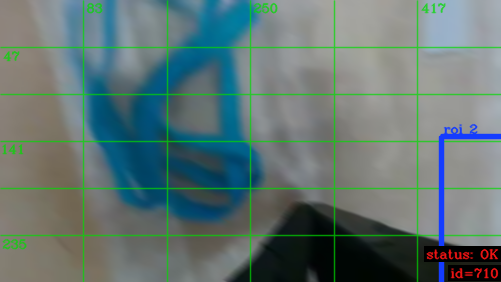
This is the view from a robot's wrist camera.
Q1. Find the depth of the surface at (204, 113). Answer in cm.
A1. 10.9

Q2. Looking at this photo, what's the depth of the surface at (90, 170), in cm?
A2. 10.0

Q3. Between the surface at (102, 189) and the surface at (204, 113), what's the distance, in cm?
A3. 3.7

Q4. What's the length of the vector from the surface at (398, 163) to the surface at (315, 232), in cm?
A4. 5.2

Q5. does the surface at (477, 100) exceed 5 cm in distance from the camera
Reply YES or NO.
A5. YES

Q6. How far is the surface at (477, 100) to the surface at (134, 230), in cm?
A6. 13.1

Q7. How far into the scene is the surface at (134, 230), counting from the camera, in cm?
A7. 10.5

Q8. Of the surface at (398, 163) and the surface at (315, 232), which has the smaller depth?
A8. surface at (315, 232)

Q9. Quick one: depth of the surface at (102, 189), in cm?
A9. 10.1

